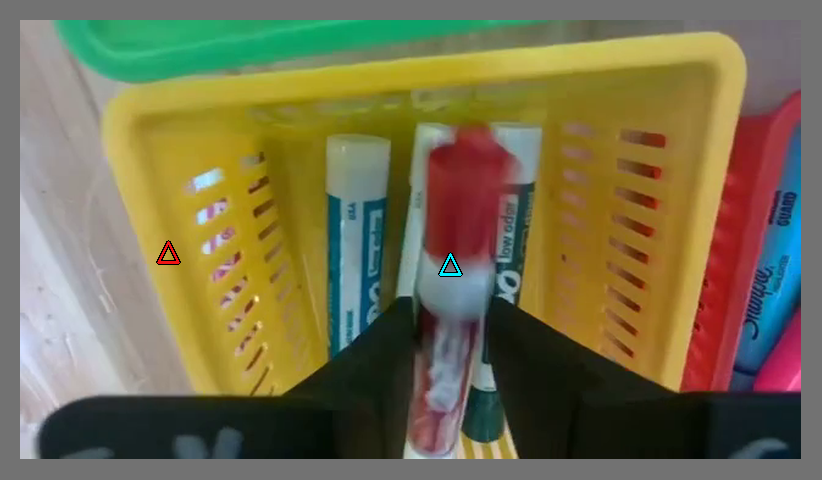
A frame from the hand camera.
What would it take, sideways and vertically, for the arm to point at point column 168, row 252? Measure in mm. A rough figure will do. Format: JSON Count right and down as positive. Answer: {"right_mm": -59, "down_mm": -26}
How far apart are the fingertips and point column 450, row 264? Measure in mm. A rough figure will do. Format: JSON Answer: {"result_mm": 28}
